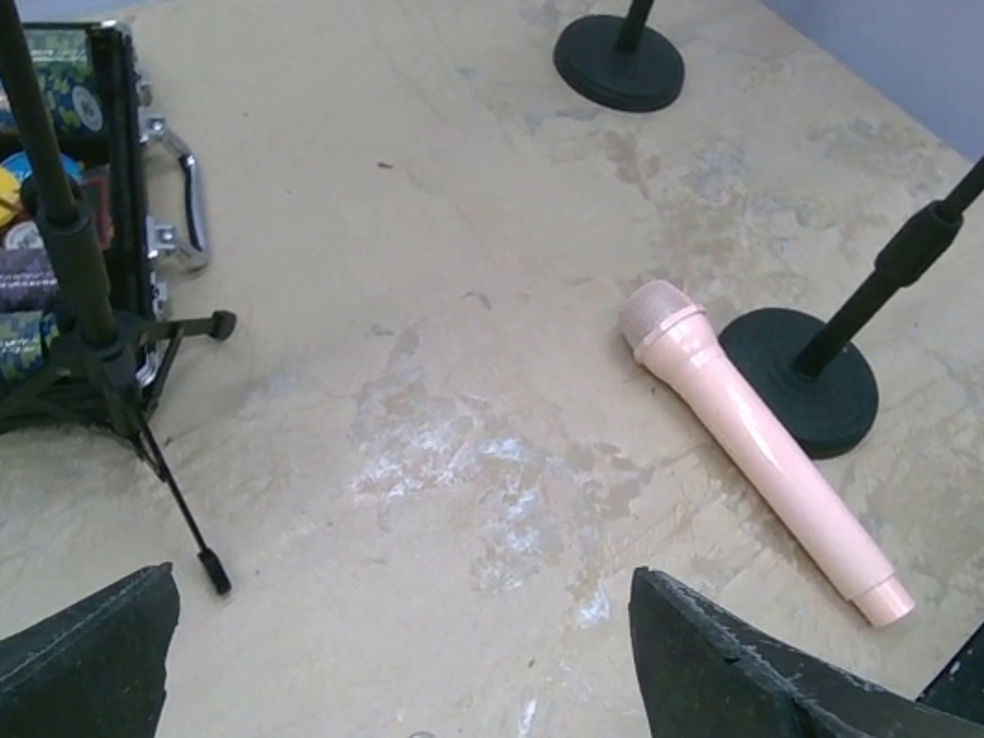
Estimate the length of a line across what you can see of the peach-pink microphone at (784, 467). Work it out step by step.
Real span ~ 23.1 cm
Opposite edges: (634, 293), (909, 611)
Span in pixels = sqrt((909 - 634)**2 + (611 - 293)**2) = 420 px
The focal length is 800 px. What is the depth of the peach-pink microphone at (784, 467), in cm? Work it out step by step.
Distance = focal length * real span / span in pixels = 800 * 23.1 / 420 = 44.0 cm
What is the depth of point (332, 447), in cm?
44.0
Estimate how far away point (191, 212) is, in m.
0.496
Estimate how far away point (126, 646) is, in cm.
12.2
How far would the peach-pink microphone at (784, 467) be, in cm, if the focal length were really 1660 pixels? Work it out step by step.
Distance = focal length * real span / span in pixels = 1660 * 23.1 / 420 = 91.3 cm
